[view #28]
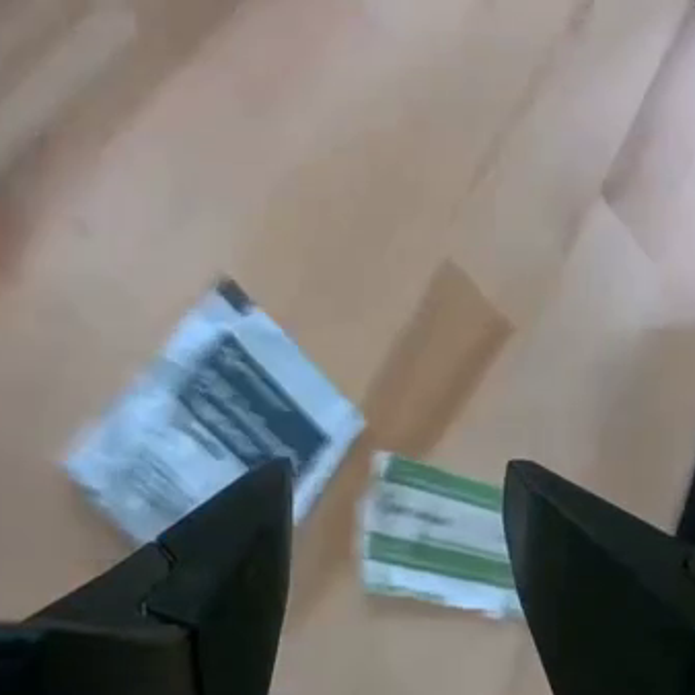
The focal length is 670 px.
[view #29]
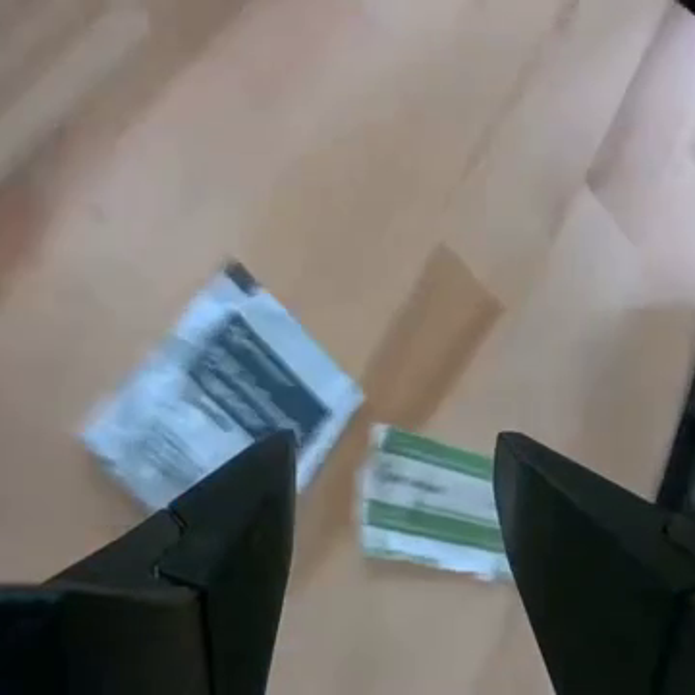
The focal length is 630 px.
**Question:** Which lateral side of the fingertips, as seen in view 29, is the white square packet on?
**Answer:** left

